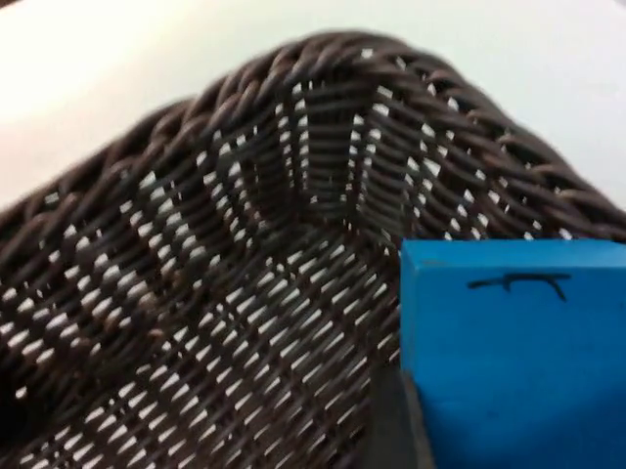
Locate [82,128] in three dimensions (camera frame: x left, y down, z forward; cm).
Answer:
(16.6, -8.9, 43.4)

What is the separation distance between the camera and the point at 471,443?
0.377ft

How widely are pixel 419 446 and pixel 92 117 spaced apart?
416 mm

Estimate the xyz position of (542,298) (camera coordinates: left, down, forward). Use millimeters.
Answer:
(-42, 9, 110)

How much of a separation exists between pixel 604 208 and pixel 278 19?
37.4 cm

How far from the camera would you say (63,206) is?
0.172 meters

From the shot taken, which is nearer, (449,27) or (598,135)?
(598,135)

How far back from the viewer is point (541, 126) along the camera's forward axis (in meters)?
0.427

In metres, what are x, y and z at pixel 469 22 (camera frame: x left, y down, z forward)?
(-0.123, -0.179, 0.470)

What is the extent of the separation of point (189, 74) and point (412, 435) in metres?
0.416

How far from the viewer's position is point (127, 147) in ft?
0.582

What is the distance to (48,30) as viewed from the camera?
1.559ft

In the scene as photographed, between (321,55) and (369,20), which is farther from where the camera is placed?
(369,20)

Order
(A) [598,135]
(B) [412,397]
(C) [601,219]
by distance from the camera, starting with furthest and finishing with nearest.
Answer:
(A) [598,135] > (C) [601,219] > (B) [412,397]

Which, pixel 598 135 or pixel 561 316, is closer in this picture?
pixel 561 316

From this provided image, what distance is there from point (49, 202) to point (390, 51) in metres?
0.114

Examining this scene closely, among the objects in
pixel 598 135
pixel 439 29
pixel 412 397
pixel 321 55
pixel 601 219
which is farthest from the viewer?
pixel 439 29

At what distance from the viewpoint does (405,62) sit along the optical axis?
19.0cm

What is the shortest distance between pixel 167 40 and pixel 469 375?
0.427 metres

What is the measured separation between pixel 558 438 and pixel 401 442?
47mm

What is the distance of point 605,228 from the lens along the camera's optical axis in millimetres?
161

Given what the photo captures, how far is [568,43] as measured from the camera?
1.506ft

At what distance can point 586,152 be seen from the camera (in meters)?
0.417
